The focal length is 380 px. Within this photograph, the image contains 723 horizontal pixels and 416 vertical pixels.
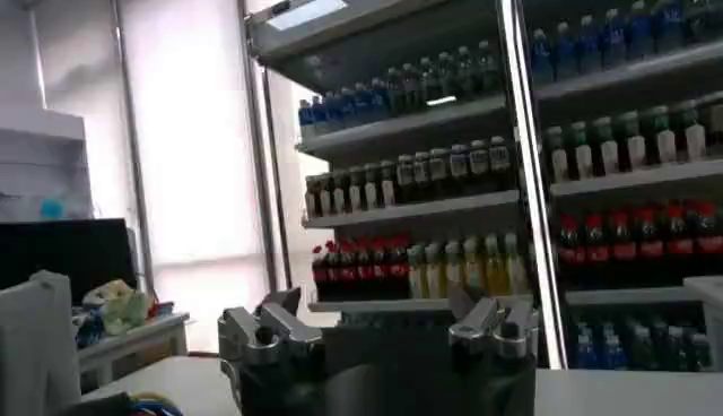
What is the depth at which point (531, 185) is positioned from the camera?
1.157 meters

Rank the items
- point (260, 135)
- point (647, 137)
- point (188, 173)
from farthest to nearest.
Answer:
point (188, 173) > point (260, 135) > point (647, 137)

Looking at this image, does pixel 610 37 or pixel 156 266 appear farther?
pixel 156 266

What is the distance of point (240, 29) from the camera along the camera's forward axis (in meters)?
2.548

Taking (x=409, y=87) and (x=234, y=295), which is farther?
(x=234, y=295)

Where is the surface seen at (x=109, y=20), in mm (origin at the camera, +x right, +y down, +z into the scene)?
(-2207, -1669, 3181)

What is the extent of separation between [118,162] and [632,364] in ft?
12.138

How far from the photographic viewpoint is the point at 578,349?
3.917ft

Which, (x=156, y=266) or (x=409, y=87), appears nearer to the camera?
(x=409, y=87)

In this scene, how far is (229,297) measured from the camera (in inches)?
104.45

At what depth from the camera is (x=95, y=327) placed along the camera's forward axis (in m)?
1.210

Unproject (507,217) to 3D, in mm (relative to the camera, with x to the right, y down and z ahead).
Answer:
(618, 9, 1624)

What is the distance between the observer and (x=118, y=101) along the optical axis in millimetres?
3168

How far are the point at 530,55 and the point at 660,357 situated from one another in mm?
1067

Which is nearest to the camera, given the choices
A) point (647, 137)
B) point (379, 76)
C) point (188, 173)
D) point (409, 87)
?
point (647, 137)

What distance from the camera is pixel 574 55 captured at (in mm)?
1284

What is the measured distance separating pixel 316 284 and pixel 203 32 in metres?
2.171

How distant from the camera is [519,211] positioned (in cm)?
161.0

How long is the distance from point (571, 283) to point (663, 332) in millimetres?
285

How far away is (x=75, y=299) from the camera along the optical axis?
1.365 metres

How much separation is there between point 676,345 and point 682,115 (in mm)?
693

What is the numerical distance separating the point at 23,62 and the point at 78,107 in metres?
0.790

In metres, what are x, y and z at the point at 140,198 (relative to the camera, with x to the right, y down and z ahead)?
(-1.846, -0.140, 3.048)
